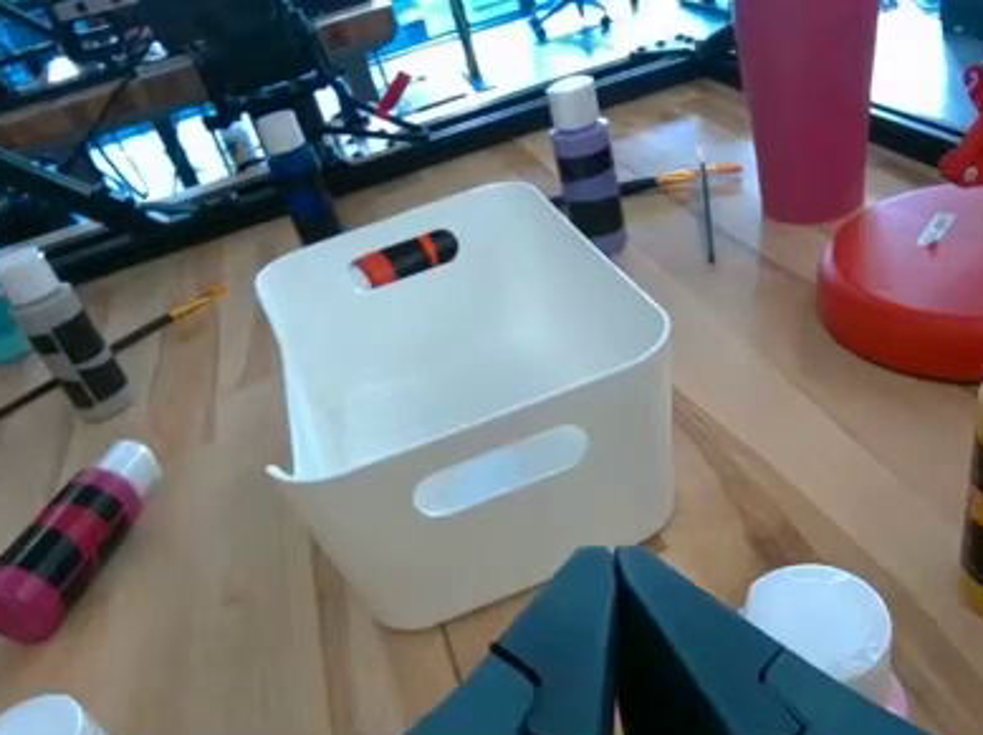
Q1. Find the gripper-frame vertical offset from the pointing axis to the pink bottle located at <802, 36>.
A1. up 0.105 meters

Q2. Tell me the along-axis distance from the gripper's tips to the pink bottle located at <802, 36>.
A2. 0.369 meters

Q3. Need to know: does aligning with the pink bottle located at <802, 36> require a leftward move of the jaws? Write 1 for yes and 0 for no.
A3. 0

